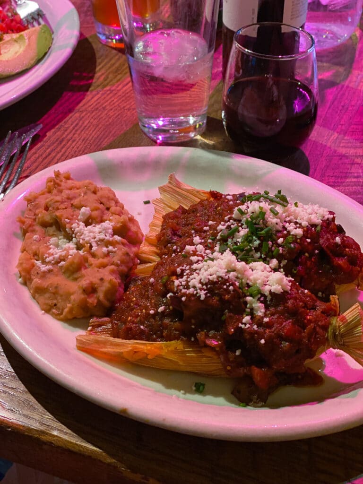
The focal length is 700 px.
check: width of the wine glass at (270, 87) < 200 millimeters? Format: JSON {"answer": true}
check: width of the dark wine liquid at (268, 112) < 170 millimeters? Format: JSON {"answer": true}
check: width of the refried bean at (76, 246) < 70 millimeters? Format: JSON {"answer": false}
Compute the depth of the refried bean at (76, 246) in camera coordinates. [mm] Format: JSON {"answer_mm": 544}
